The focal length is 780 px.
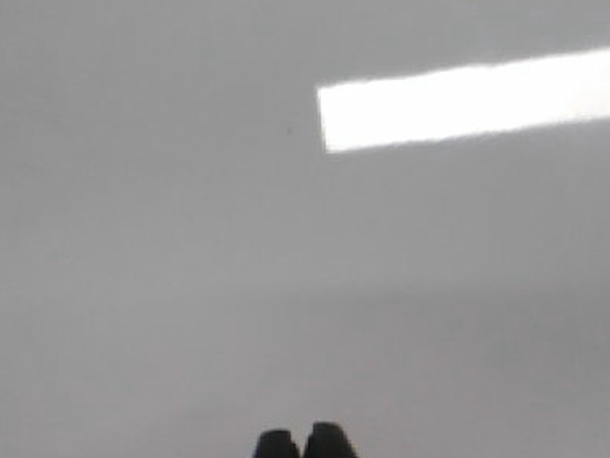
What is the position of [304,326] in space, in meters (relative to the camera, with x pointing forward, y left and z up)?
(0.189, 0.000, -0.024)

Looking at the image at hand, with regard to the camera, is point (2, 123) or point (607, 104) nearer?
point (607, 104)

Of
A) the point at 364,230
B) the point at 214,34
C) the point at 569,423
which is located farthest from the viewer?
the point at 214,34

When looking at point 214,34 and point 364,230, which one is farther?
point 214,34

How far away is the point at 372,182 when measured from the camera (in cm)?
19.4

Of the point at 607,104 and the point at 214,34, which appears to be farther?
the point at 214,34

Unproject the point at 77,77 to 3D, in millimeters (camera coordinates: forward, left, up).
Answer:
(218, 62, 41)

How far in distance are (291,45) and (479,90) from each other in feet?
0.165

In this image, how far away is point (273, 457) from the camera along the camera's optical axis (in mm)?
100

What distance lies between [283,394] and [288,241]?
3.8 cm

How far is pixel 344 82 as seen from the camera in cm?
20.1

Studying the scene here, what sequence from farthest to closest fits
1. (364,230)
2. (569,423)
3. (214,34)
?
(214,34)
(364,230)
(569,423)

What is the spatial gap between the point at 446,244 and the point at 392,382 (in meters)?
0.035

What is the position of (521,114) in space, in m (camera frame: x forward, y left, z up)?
(0.190, -0.052, 0.027)

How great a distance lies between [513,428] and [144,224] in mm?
104

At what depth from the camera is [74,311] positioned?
201mm

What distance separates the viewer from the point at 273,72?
20.6 centimetres

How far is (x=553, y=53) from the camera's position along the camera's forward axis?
0.192 m

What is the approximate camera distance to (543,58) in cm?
19.3

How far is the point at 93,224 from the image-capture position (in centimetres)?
20.6

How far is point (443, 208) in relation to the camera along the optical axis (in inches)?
7.44

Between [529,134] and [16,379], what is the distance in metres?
0.141

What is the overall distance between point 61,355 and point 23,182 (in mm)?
48
